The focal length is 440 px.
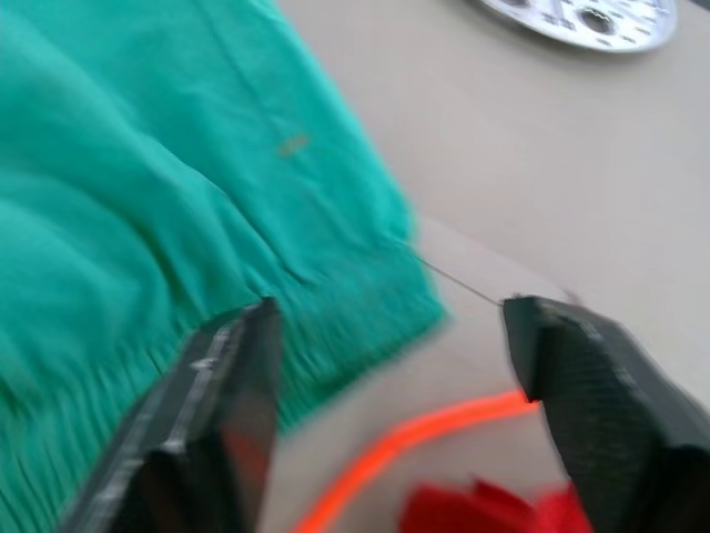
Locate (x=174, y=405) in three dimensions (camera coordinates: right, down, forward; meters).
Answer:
(-0.025, 0.020, 0.061)

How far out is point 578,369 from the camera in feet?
0.242

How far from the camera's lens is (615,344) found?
0.069 meters

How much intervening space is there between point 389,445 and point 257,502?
53mm

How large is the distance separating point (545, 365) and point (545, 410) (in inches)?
0.40

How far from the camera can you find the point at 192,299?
105 millimetres

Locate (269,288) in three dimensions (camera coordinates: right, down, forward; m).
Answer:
(-0.021, 0.006, 0.109)

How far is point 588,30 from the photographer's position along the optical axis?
304mm

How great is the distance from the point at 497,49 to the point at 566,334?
25.4cm

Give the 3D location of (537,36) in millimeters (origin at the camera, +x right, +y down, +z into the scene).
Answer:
(127, -156, 295)

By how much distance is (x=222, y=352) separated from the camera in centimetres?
7.0

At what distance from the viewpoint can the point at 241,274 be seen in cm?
10.9

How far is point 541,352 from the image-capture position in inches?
3.30

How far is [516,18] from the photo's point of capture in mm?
289

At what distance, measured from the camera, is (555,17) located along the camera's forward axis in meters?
0.299

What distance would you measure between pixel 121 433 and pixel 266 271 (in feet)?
0.181
